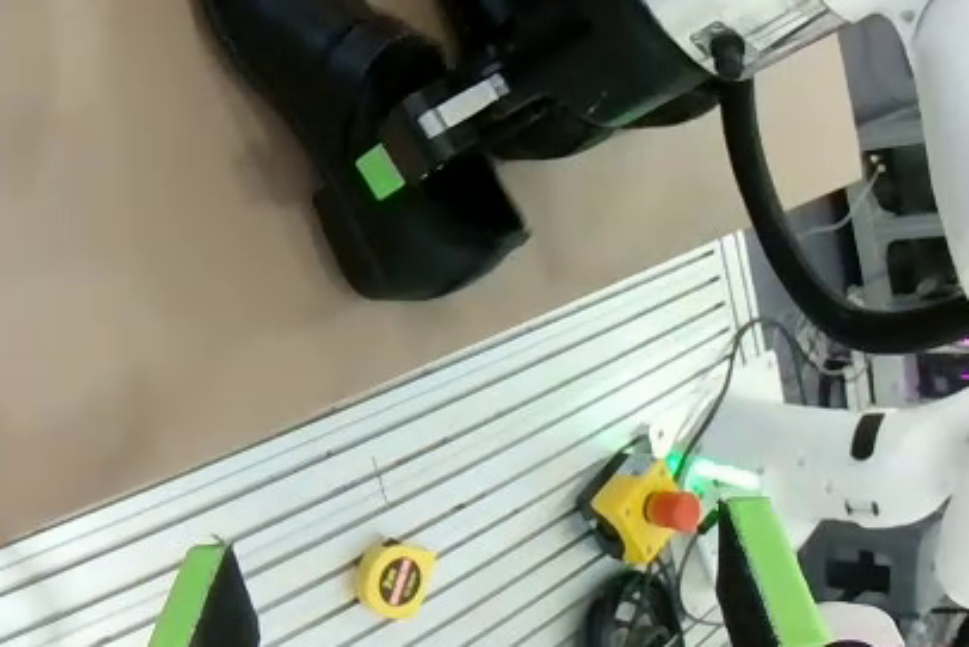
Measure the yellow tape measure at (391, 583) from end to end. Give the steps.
True size ≈ 5.7 cm
Endpoints: (382, 614), (403, 545)
Apparent size = √((403 - 382)² + (614 - 545)²) = 72 px
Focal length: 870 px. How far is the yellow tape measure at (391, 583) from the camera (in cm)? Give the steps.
Depth = focal length × true size / apparent size = 870 × 5.7 / 72 = 68.9 cm
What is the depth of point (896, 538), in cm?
229.0
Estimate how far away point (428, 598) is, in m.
0.704
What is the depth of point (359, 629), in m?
0.662
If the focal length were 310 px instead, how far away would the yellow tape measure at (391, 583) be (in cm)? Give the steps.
Depth = focal length × true size / apparent size = 310 × 5.7 / 72 = 24.5 cm
